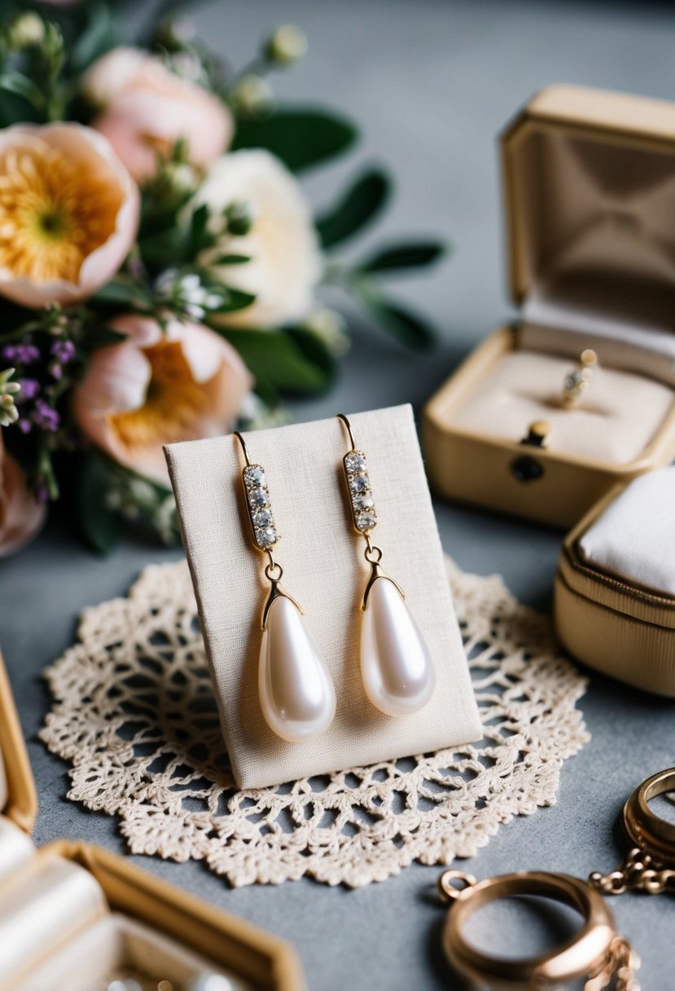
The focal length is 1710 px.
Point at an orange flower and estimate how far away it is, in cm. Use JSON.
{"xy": [159, 390], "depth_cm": 38.4}
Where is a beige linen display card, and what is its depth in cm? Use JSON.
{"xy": [320, 587], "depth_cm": 33.0}
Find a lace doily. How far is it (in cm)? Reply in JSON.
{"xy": [313, 819], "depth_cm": 32.3}
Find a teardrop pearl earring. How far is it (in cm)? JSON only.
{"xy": [285, 636], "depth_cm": 31.5}
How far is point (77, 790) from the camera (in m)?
0.331
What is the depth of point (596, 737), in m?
0.342
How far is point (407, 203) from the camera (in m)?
0.538
